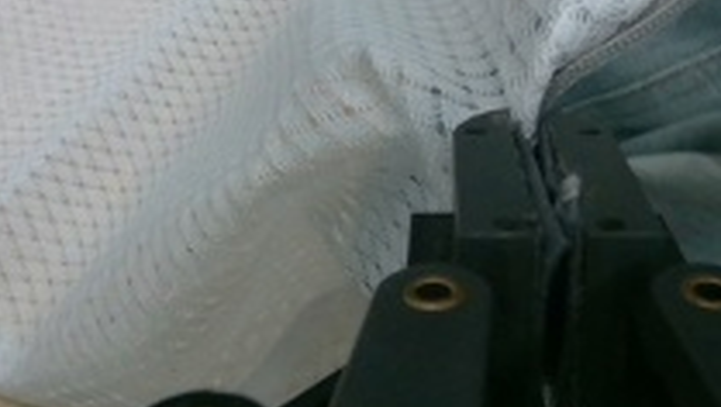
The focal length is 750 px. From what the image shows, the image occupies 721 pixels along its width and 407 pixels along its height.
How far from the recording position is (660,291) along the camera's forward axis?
6.8 cm

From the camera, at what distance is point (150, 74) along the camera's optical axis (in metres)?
0.282

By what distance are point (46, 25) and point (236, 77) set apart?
78 millimetres

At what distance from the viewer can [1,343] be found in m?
0.231

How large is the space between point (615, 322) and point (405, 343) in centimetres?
2.5

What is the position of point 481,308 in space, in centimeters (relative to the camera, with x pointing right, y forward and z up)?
(1.1, 6.8, -0.9)

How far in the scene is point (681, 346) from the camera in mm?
61

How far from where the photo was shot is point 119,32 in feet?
0.959

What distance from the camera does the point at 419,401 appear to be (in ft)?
0.193

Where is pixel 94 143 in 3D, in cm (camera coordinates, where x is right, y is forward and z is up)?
(-8.8, 26.6, 2.1)

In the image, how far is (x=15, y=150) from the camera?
0.266 metres

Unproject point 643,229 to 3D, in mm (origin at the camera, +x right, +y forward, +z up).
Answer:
(29, 75, -3)

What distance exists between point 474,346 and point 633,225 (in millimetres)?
24

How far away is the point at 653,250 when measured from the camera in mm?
74

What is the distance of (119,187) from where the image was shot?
257mm

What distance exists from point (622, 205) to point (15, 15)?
0.914ft
